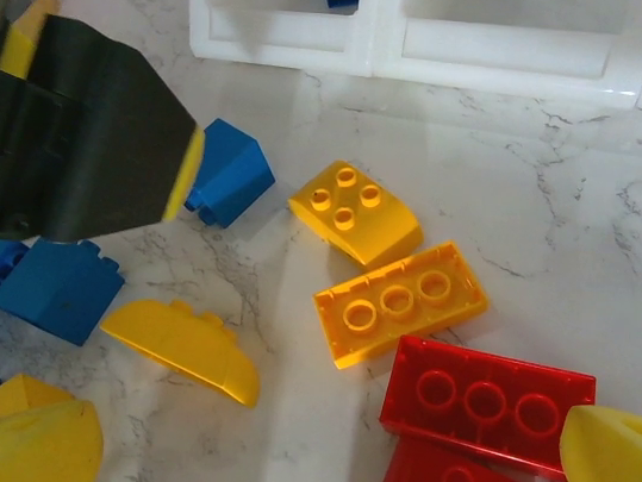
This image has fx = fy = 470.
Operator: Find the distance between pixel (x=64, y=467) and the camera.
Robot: 8.3 centimeters
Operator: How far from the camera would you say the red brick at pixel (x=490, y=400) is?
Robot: 15.3 centimeters
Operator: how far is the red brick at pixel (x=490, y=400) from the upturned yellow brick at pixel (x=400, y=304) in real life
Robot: 5.1 centimeters
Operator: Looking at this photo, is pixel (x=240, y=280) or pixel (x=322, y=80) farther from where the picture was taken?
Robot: Pixel (x=322, y=80)
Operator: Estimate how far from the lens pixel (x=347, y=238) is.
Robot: 20.2 centimeters
